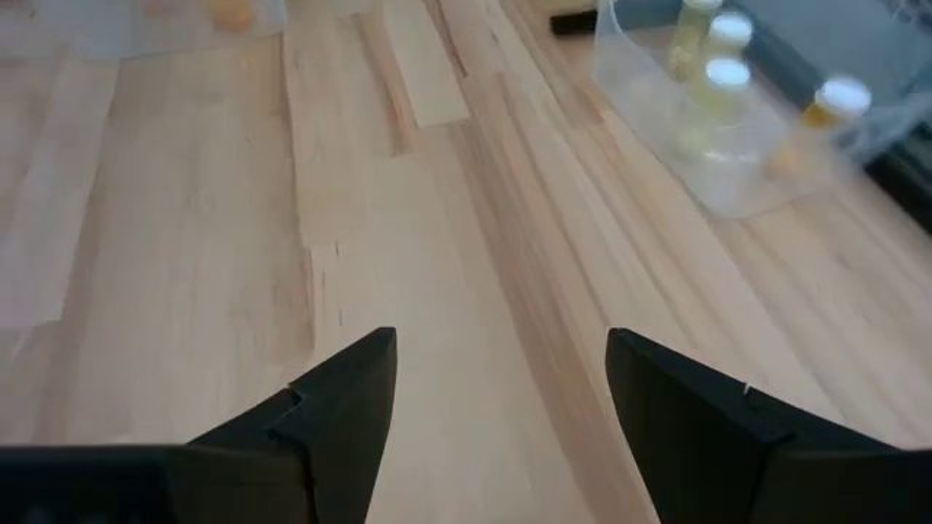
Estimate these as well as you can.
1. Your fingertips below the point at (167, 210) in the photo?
yes
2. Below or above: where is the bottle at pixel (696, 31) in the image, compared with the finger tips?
above
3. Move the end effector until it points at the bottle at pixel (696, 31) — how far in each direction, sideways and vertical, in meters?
0.161m right, then 0.096m up
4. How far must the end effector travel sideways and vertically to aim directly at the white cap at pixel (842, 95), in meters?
0.211m right, then 0.053m up
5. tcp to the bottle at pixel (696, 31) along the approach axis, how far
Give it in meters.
0.290m
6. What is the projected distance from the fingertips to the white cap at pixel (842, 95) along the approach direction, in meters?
0.197m
